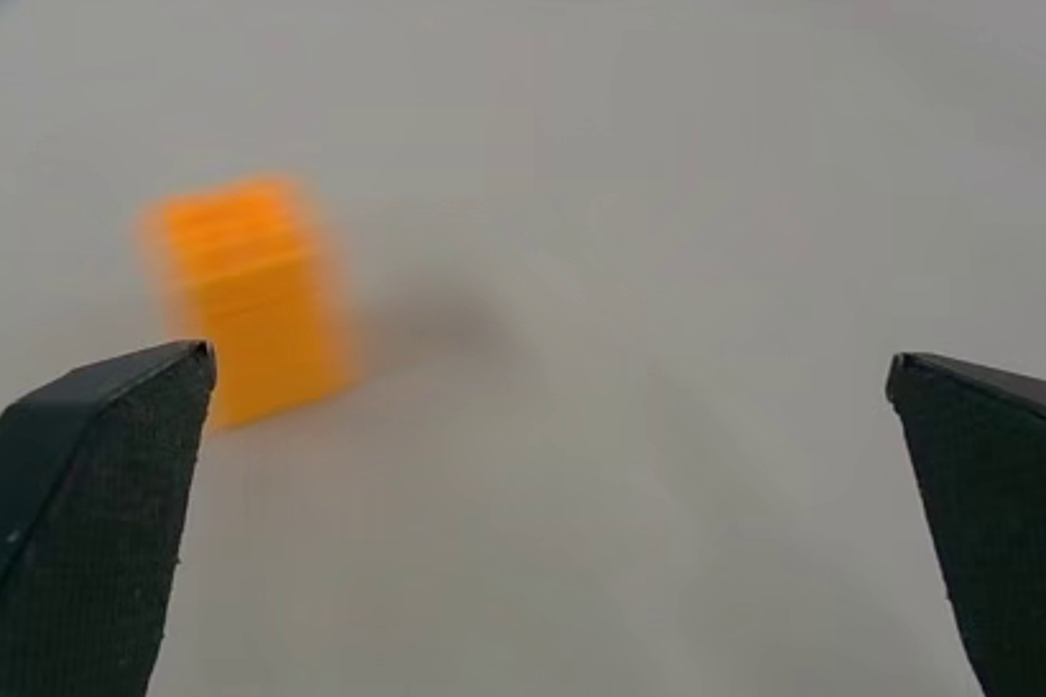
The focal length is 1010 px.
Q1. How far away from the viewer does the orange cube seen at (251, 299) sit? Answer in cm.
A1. Looks like 18.8cm.

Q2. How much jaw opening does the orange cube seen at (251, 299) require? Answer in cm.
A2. I'd estimate 2.9cm.

